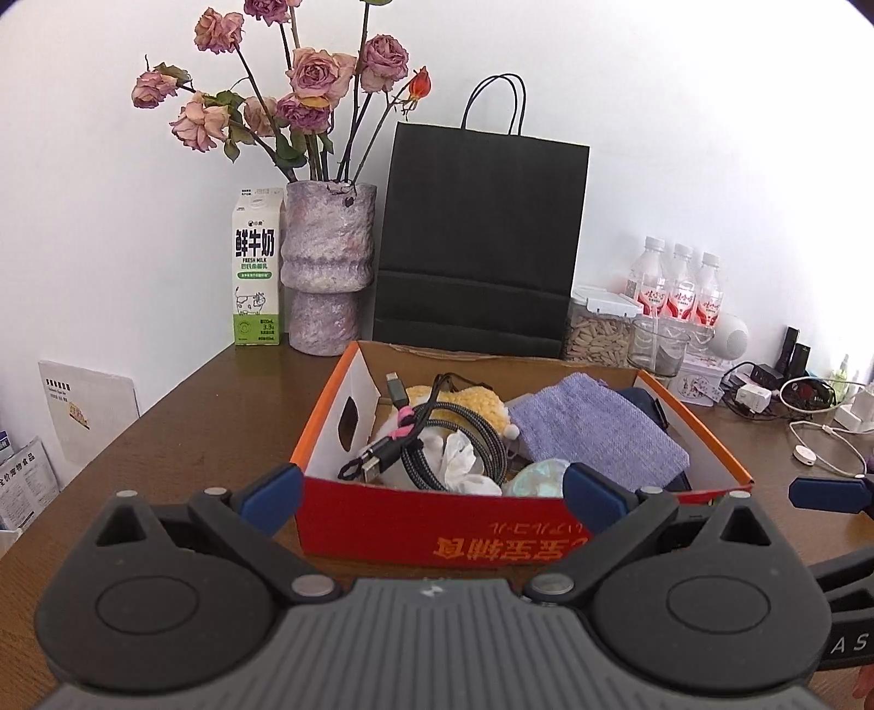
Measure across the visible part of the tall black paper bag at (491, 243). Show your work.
Physical span ≈ 24.8 cm
Opposite edges: (382, 230), (576, 254)
Span in the image = √((576 - 382)² + (254 - 230)²) = 195 px
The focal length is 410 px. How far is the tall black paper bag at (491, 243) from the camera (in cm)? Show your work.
Depth = focal length · physical span / span in the image = 410 · 24.8 / 195 = 52.1 cm
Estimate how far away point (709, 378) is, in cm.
51.4
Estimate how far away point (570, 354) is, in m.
0.548
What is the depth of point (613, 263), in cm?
60.1
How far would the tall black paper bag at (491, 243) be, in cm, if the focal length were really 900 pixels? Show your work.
Depth = focal length · physical span / span in the image = 900 · 24.8 / 195 = 114.5 cm
